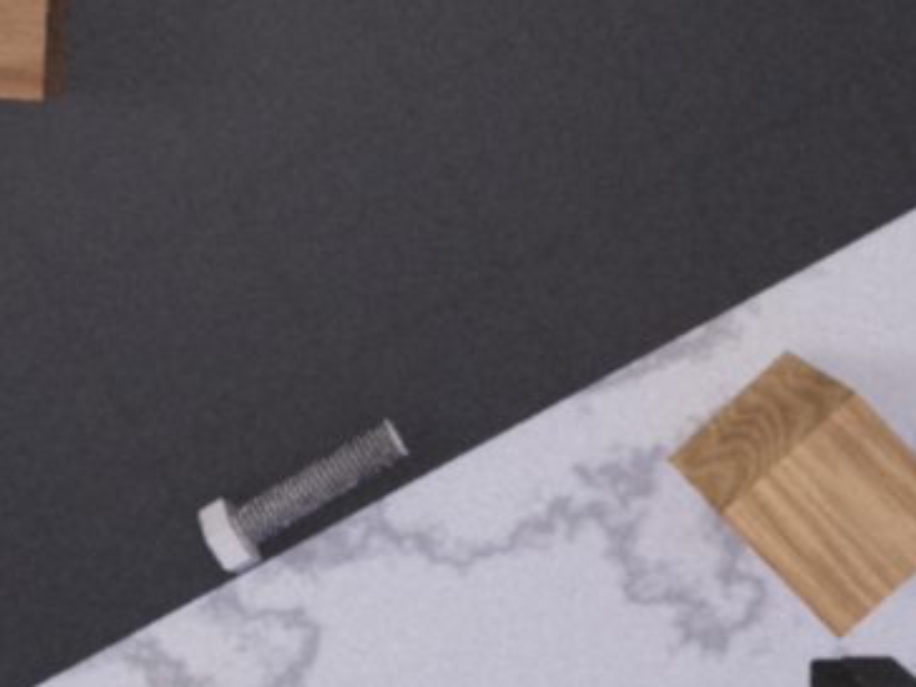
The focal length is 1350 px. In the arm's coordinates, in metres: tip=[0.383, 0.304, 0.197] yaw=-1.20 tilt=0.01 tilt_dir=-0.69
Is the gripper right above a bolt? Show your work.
Bolt: at (295, 497)
Spot straight below the gripper: (221, 328)
Error right in the picture ≈ 0.015 m
Error up in the picture ≈ -0.030 m
Picture right, in the arm's axes = (cos(yaw), sin(yaw)) = (cos(-1.20), sin(-1.20)) = (0.362, -0.932)
Picture up, in the arm's axes = (-sin(yaw), cos(yaw)) = (0.932, 0.362)
Move = error right * picture right + error up * picture up = 0.015 * (0.362, -0.932) + (-0.030) * (0.932, 0.362) = (-0.023, -0.025) m
New position = tip + move = (0.383, 0.304) + (-0.023, -0.025) = (0.360, 0.279) m
Distance to move = sqrt((-0.023)^2 + (-0.025)^2) = 0.034 m
Lined up (within 0.02 m)? 0.034 >= 0.02, so no
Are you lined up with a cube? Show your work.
Cube: at (821, 489)
Spot straight below the gripper: (221, 328)
Error right in the picture ≈ 0.106 m
Error up in the picture ≈ -0.022 m
Picture right, in the arm's axes = (cos(yaw), sin(yaw)) = (cos(-1.20), sin(-1.20)) = (0.362, -0.932)
Picture up, in the arm's axes = (-sin(yaw), cos(yaw)) = (0.932, 0.362)
Move = error right * picture right + error up * picture up = 0.106 * (0.362, -0.932) + (-0.022) * (0.932, 0.362) = (0.018, -0.107) m
New position = tip + move = (0.383, 0.304) + (0.018, -0.107) = (0.401, 0.197) m
Distance to move = sqrt(0.018^2 + (-0.107)^2) = 0.109 m
Lined up (within 0.02 m)? 0.109 >= 0.02, so no
